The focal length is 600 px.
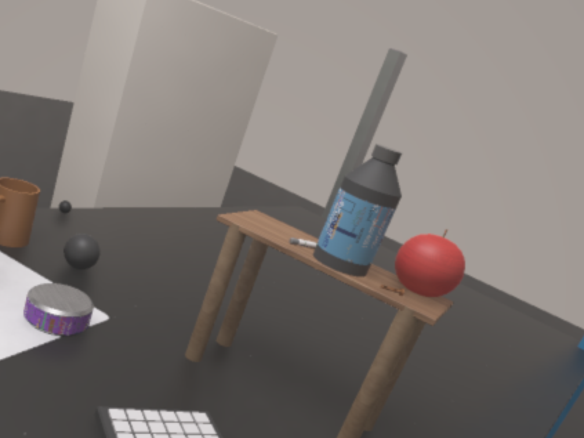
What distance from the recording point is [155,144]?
1957 millimetres

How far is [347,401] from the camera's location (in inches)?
32.64

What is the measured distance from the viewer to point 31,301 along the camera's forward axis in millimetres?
694

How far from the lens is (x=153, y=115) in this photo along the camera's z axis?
6.236 feet

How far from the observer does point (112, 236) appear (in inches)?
43.46

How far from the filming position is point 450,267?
26.83 inches

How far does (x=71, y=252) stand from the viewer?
0.882 metres

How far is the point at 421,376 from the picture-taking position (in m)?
1.011

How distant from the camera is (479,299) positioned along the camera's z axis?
1.646 metres
